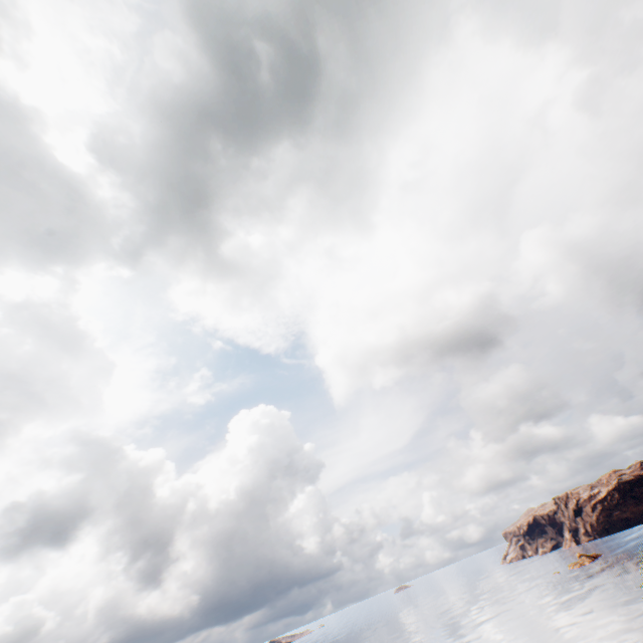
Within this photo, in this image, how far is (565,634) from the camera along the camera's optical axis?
42.8 m

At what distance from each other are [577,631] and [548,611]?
17.2 meters

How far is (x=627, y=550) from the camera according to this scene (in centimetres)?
7625

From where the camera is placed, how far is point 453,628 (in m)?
70.8

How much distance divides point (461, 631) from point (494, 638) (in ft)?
55.7

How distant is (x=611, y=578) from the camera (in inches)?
2336

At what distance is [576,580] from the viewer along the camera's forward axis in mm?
68312

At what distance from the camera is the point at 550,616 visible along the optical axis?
52.4 meters

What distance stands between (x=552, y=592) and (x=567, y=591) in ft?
16.9

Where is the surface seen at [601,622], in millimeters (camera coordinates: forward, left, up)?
(41938, -36499, -39251)

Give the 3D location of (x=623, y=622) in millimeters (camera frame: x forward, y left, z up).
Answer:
(39250, -36858, -36736)

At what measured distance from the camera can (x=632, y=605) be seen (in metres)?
43.1

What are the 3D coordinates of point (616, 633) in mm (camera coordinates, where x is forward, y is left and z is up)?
(37156, -34079, -36053)

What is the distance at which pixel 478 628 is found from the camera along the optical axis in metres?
62.5

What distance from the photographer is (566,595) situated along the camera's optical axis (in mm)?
60469

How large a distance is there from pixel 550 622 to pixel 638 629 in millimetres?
18305

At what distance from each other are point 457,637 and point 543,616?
18.2 metres
